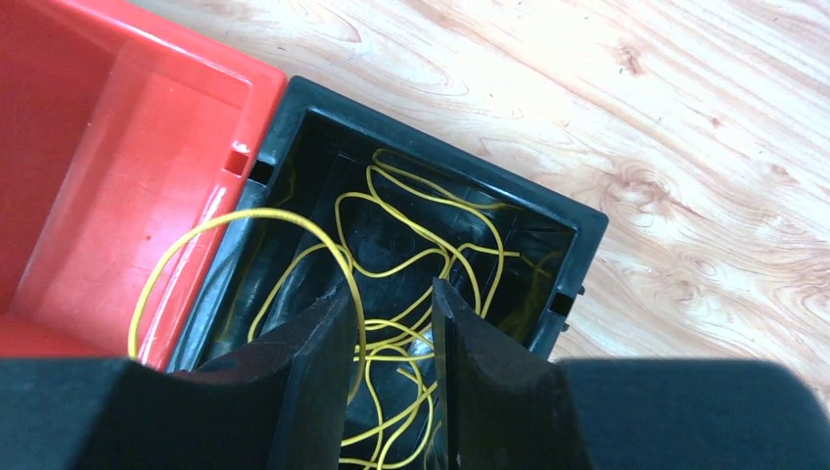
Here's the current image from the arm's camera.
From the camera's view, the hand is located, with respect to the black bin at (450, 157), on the left.
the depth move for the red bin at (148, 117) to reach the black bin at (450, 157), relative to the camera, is closer
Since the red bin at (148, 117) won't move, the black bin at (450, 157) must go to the left in the image to meet it.
